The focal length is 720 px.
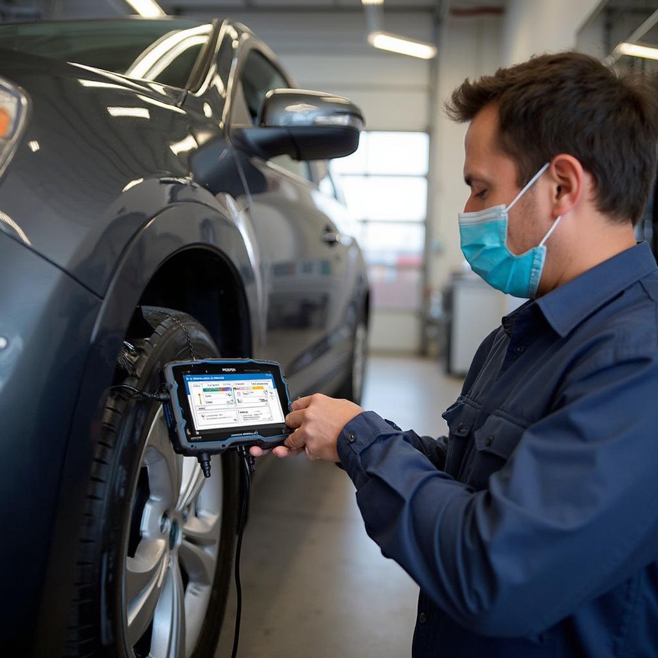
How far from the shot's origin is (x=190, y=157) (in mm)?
1299

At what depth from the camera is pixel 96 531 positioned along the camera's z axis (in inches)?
37.7

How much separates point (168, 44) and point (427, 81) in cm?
754

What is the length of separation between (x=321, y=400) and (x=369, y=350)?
8052 millimetres

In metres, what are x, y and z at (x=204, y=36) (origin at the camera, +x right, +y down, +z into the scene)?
(-0.31, -0.73, 1.81)

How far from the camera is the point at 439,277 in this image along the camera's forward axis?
29.1 ft

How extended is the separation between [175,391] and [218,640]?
730 mm

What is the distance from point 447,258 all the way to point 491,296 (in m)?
2.04

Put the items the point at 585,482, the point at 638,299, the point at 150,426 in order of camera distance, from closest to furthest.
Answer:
the point at 585,482 → the point at 638,299 → the point at 150,426

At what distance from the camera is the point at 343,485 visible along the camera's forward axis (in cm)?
291

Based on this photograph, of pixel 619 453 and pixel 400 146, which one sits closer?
pixel 619 453

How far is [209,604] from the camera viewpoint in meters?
1.43

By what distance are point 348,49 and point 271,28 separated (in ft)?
3.17

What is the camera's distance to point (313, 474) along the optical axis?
3.07 m

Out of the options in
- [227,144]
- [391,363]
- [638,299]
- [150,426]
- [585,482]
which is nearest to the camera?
[585,482]

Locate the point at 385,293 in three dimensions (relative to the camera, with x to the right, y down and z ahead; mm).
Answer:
(707, -440, 9086)

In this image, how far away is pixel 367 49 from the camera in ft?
28.5

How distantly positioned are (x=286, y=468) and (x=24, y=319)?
2.41m

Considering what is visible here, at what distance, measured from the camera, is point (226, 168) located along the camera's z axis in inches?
59.4

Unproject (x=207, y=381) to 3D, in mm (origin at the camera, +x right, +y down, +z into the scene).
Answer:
(-175, 75, 1041)

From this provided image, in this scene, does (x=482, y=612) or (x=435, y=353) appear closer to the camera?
(x=482, y=612)

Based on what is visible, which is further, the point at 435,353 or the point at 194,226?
the point at 435,353

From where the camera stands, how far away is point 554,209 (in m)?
0.90
